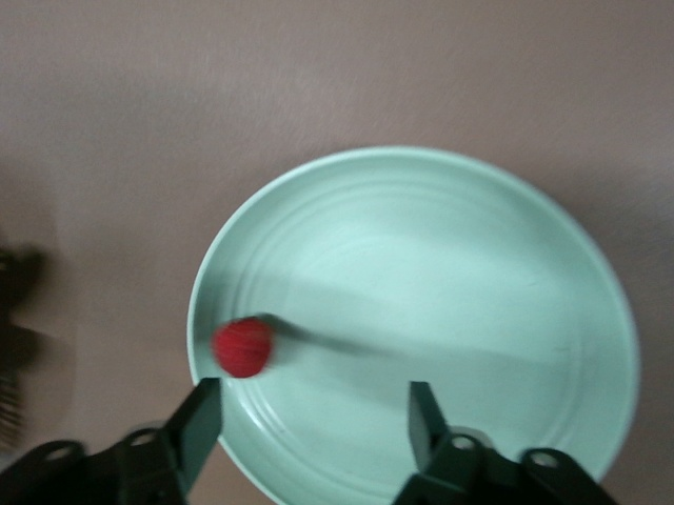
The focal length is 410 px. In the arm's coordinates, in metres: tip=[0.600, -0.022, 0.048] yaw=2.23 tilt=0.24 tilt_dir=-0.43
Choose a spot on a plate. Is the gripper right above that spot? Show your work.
Plate: at (443, 264)
Spot straight below the gripper: (339, 359)
Gap right in the picture ≈ 0.051 m
Gap up in the picture ≈ 0.051 m
Picture right, in the arm's axes = (cos(yaw), sin(yaw)) = (cos(2.23), sin(2.23)) = (-0.612, 0.790)
Picture up, in the arm's axes = (-sin(yaw), cos(yaw)) = (-0.790, -0.612)
Move = gap right * picture right + gap up * picture up = 0.051 * (-0.612, 0.790) + 0.051 * (-0.790, -0.612) = (-0.072, 0.009) m
New position = tip + move = (0.600, -0.022) + (-0.072, 0.009) = (0.528, -0.013) m
Length of the move = sqrt((-0.072)^2 + 0.009^2) = 0.073 m
Lined up (within 0.02 m)? 0.073 >= 0.02, so no
